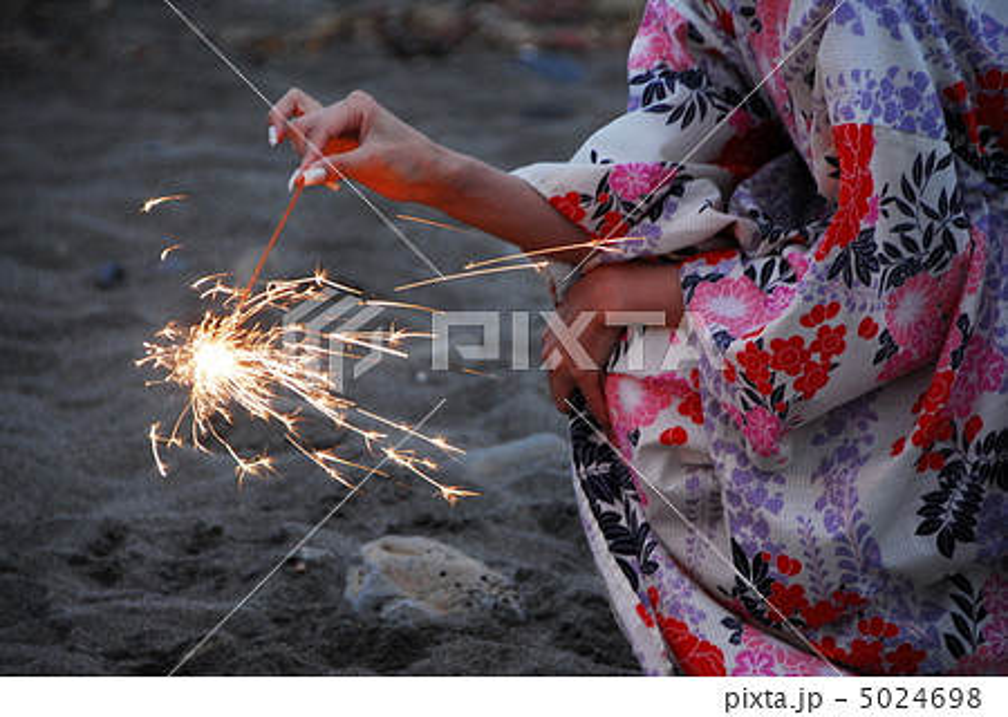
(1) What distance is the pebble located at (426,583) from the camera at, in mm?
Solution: 1722 millimetres
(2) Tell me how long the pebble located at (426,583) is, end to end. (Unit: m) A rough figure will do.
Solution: 0.16 metres
